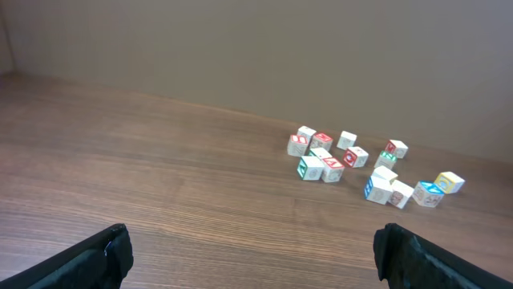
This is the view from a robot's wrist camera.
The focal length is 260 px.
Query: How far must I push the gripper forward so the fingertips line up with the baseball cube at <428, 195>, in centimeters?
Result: Roughly 27 centimeters.
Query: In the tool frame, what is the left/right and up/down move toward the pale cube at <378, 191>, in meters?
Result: 0.19 meters right and 0.17 meters down.
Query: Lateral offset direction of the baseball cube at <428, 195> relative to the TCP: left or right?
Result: Right.
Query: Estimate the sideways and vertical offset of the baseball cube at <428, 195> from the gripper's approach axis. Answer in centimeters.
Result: 28 centimeters right and 19 centimeters down.
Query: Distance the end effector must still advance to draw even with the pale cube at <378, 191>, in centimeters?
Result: Roughly 26 centimeters.
